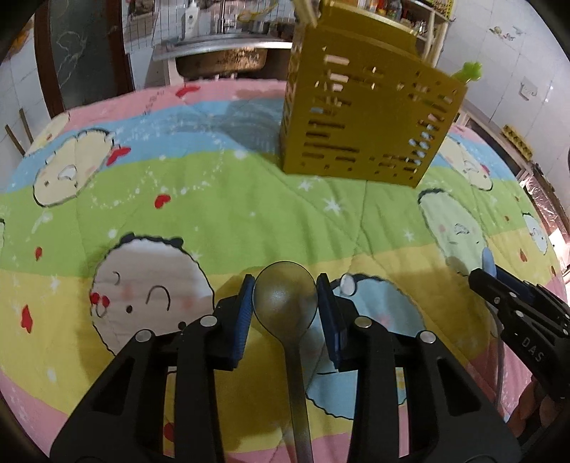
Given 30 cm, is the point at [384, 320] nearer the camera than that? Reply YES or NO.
YES

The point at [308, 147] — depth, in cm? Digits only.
17.4

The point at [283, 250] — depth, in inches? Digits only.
5.8

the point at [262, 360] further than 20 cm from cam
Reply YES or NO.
NO

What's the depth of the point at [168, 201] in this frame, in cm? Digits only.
15.7

